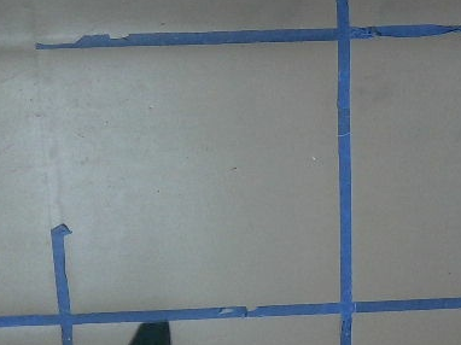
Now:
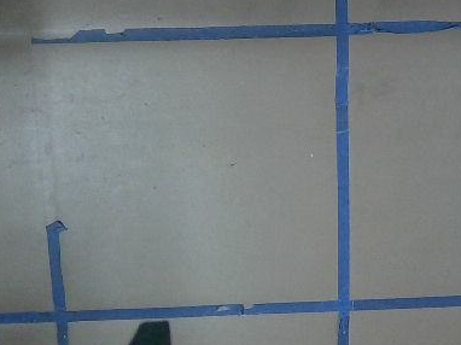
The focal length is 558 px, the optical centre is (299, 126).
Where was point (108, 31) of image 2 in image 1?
[111, 36]
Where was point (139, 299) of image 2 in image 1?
[143, 302]
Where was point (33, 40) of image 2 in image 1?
[38, 45]
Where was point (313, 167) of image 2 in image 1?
[315, 169]
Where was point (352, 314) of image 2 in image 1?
[355, 316]
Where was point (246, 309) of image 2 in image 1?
[249, 311]
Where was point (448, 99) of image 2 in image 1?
[449, 102]
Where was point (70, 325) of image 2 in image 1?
[74, 327]
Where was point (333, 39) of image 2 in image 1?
[335, 43]
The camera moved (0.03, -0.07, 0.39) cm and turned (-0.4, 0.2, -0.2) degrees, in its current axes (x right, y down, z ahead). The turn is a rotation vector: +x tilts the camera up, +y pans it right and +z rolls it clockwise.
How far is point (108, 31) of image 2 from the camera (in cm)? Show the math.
Match in image 1: (111, 36)
Lens distortion: small
With the camera's turn undone = (111, 36) rotated by (0.4, -0.2, 0.2) degrees = (109, 31)
Shift in x = 109 − 108 = 1 px, too small to triangulate
Depth ≈ 45.3 cm
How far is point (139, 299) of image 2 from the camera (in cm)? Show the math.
Match in image 1: (143, 302)
Lens distortion: small
With the camera's turn undone = (143, 302) rotated by (0.4, -0.2, 0.2) degrees = (141, 297)
Shift in x = 141 − 139 = 2 px, too small to triangulate
Depth ≈ 49.0 cm
